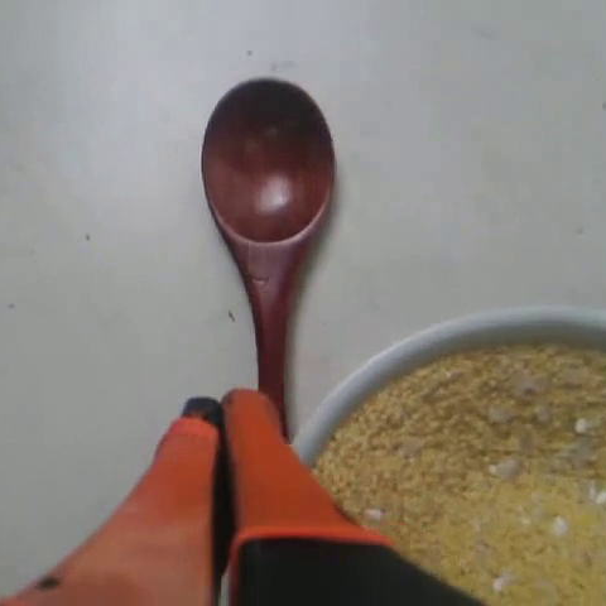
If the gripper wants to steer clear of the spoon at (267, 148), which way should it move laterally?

Left.

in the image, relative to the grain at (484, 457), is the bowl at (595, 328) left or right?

Right.

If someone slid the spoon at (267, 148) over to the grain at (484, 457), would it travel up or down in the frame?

Down.

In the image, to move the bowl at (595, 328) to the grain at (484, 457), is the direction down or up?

Down.

